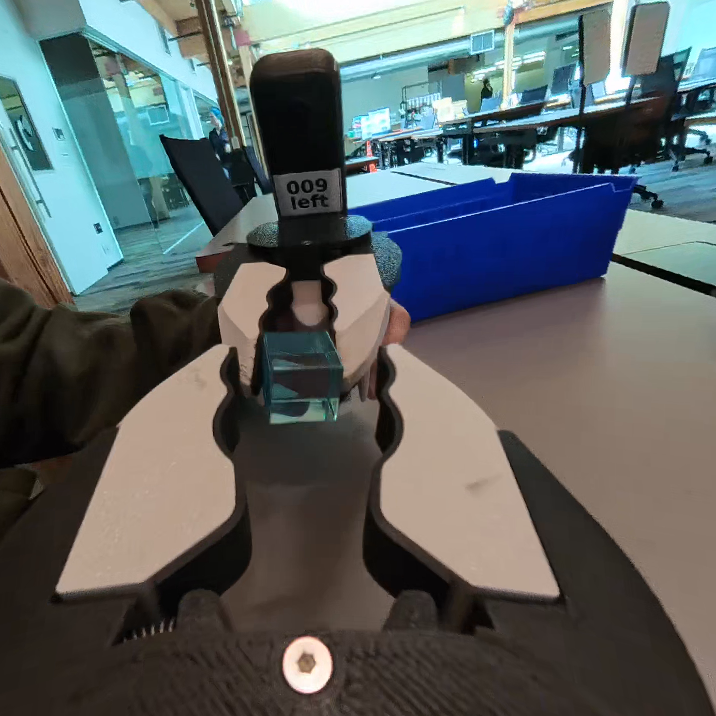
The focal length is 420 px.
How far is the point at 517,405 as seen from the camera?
316mm

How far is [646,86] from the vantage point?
3.28 meters

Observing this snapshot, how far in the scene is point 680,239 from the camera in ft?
1.96

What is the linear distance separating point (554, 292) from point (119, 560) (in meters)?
0.51

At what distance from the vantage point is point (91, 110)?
4.54m

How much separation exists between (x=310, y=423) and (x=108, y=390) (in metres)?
0.16

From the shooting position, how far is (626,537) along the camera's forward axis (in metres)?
0.21

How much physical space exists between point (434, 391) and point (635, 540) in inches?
6.71

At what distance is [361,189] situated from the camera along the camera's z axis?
1.31 meters

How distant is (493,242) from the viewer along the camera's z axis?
0.45 meters

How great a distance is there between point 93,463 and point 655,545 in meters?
0.24

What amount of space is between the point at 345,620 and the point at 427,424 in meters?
0.14

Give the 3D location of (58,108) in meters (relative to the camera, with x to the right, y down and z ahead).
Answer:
(-3.297, -2.730, 4.310)

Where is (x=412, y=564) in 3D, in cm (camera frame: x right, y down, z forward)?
(0.8, 3.4, 6.8)

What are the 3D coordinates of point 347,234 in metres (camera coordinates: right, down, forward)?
(-0.007, -0.067, 0.232)

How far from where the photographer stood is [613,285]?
0.49m

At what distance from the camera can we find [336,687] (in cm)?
4.7
